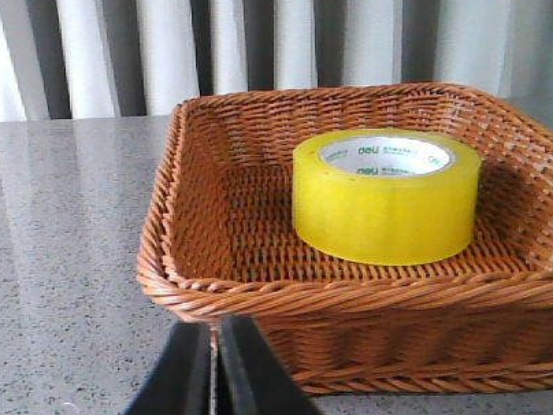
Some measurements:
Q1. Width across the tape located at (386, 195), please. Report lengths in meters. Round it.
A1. roughly 0.11 m

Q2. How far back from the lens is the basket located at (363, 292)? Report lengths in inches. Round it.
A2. roughly 10 in

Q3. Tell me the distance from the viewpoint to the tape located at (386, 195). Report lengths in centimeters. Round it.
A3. roughly 37 cm

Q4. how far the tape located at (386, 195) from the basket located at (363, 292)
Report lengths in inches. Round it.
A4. roughly 5 in

